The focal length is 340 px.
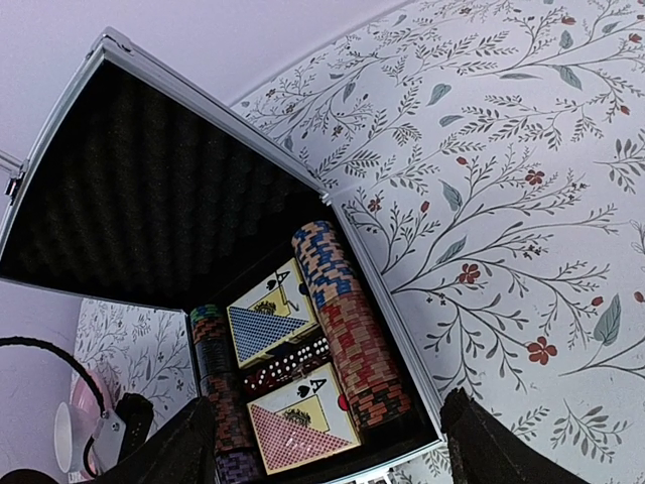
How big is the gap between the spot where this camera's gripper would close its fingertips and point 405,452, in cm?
11.9

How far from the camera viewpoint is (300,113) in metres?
0.415

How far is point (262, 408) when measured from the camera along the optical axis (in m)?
0.252

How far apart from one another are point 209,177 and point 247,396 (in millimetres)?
185

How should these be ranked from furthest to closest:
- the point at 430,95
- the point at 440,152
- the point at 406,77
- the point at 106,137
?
the point at 406,77, the point at 430,95, the point at 440,152, the point at 106,137

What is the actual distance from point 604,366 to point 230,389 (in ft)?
0.930

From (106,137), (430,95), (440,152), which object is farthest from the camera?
(430,95)

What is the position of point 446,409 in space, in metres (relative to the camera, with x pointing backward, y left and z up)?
(-0.093, -0.038, -0.053)

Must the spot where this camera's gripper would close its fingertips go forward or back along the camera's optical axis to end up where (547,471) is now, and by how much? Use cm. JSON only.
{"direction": "back", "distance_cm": 4.6}

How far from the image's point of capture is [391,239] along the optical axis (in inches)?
10.89

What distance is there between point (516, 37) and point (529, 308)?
271 mm

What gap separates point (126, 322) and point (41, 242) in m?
0.345

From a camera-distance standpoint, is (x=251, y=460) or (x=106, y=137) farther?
(x=251, y=460)

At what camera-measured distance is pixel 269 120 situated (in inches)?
17.78

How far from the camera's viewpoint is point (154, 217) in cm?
23.4

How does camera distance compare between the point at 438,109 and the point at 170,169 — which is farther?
the point at 438,109

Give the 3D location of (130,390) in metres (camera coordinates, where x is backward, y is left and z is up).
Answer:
(-0.416, 0.285, -0.222)

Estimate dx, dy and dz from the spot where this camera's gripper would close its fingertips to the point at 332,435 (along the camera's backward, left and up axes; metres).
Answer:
(-0.119, -0.004, -0.083)

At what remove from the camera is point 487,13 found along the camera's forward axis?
305 millimetres

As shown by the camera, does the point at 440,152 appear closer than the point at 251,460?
No

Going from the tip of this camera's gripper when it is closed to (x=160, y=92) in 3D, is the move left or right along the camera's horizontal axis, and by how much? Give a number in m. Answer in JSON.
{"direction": "left", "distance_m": 0.088}

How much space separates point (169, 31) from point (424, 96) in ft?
1.330

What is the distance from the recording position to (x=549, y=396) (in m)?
0.166

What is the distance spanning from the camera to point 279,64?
20.00 inches

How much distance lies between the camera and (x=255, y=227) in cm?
29.8

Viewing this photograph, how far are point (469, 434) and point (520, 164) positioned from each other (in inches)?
8.84

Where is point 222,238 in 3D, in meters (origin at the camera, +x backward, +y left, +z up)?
(-0.294, 0.090, 0.001)
